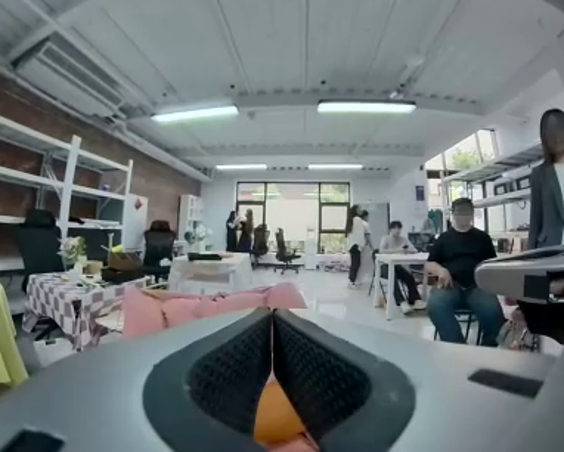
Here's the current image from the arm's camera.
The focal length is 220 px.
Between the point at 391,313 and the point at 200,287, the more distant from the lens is the point at 391,313.
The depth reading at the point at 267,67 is 2.16 m.
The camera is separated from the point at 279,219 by 5.35 m.
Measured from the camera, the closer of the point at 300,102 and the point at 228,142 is the point at 300,102.
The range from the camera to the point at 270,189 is 5.31 m.
